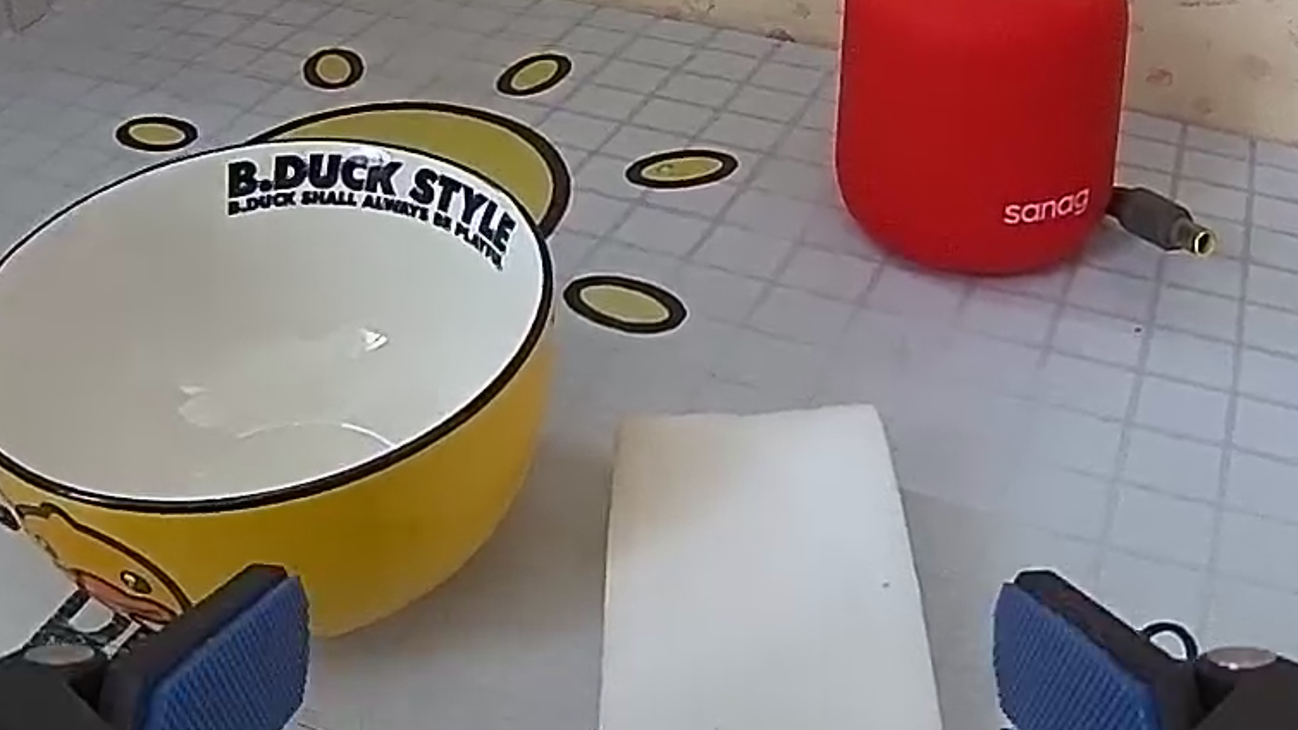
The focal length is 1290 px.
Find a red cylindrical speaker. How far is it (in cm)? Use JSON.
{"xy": [985, 40], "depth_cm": 30.5}
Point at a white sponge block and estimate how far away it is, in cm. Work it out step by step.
Position in the image: (765, 668)
Edges: (605, 643), (925, 633)
Size in the image = sqrt((925 - 605)^2 + (643 - 633)^2) = 320 px
Physical size: about 5.8 cm
Distance from the camera = focal length * physical size / size in the image = 1290 * 5.8 / 320 = 23.4 cm
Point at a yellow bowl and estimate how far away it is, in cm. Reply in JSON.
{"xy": [288, 358], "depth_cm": 27.4}
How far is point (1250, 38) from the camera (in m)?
0.40
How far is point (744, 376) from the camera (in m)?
0.32
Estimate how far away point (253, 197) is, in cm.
27.8
